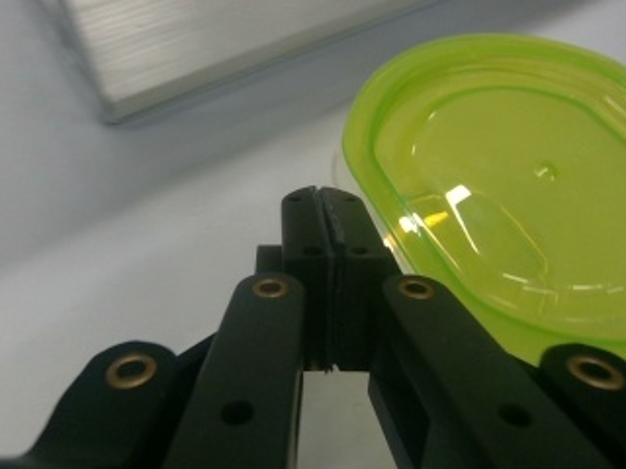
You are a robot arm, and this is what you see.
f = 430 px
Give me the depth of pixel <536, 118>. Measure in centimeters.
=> The depth is 19.6 centimeters.
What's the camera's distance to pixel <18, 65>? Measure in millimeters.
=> Close to 188 millimeters.
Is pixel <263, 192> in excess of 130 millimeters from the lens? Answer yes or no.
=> Yes.
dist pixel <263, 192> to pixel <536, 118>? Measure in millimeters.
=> I'd say 128 millimeters.
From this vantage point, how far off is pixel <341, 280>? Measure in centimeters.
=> The camera is 8.8 centimeters from pixel <341, 280>.
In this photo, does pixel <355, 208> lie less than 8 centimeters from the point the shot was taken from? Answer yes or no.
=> No.
